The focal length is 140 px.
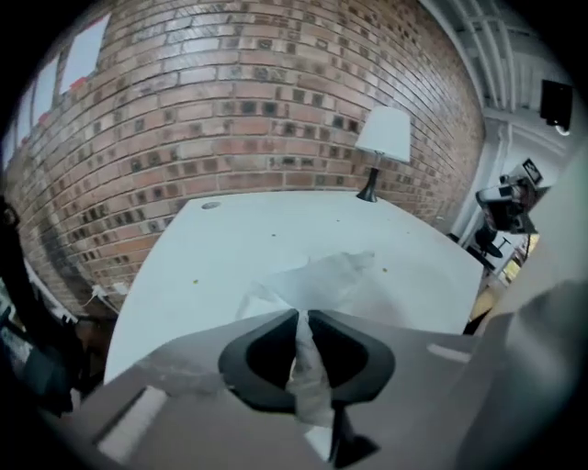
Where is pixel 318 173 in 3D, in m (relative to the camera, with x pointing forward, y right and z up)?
(0.532, 0.080, 0.277)

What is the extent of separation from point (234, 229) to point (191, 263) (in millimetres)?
112

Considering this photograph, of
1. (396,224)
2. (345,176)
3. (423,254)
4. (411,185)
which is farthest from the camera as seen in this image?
(411,185)

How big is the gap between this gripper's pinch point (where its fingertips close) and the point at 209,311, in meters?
0.12

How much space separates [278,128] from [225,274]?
47.6 cm

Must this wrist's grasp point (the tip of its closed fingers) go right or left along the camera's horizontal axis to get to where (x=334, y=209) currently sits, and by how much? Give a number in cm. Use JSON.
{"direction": "right", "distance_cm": 10.0}

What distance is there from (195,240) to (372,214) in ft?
1.58

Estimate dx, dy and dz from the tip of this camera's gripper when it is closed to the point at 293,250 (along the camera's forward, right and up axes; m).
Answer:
(0.125, -0.017, 0.037)

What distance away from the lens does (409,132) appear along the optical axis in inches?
13.55

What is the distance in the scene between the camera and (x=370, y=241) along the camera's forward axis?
0.904 ft

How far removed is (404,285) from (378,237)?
140 millimetres

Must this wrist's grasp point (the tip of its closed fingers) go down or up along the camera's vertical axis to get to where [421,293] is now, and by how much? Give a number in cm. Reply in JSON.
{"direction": "down", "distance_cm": 2.9}

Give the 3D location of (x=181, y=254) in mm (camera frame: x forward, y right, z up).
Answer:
(199, -203, -25)

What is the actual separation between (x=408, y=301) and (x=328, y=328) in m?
0.16

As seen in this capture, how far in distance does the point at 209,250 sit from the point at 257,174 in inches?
13.77

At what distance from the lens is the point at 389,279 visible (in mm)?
193

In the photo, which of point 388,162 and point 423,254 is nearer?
point 423,254

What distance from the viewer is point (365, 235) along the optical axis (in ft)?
0.97

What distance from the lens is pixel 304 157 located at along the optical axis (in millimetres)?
478

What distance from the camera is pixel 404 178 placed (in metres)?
0.72

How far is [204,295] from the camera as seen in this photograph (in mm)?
149

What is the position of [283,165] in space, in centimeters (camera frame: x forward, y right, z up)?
(47.1, -5.6, 27.6)

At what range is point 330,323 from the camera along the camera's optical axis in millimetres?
83

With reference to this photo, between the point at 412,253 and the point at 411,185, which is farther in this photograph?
the point at 411,185

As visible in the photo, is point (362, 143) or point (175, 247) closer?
point (175, 247)

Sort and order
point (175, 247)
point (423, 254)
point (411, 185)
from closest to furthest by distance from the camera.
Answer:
point (175, 247) < point (423, 254) < point (411, 185)

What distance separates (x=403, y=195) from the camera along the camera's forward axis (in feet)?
2.62
